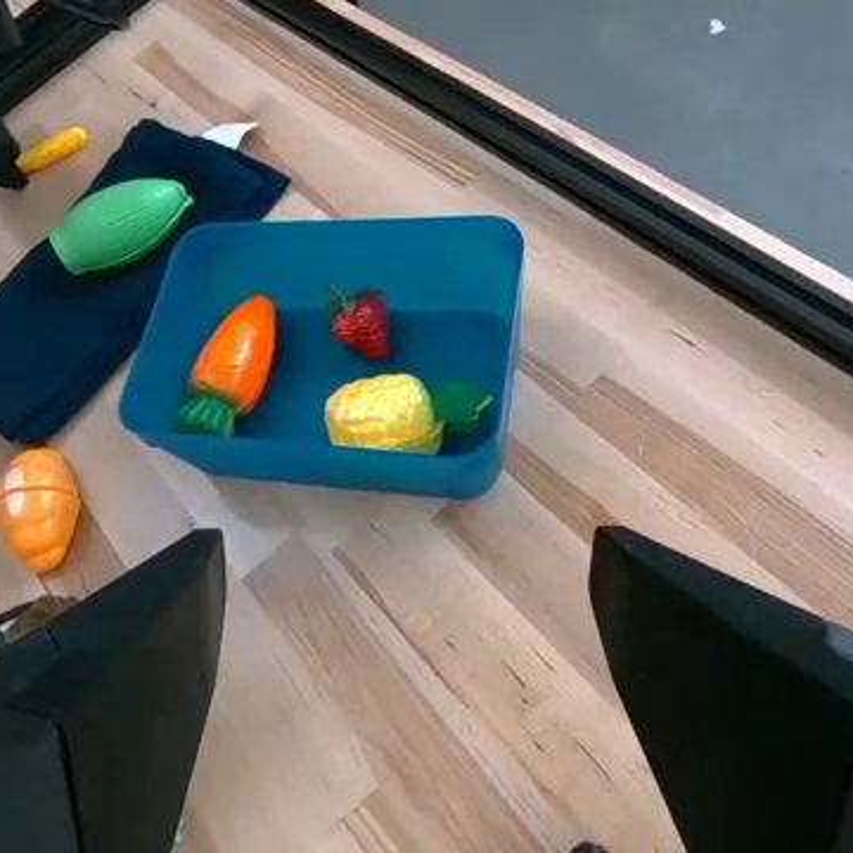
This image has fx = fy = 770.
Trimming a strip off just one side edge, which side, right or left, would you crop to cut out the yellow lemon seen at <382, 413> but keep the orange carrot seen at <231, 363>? right
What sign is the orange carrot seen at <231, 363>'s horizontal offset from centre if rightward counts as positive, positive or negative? negative
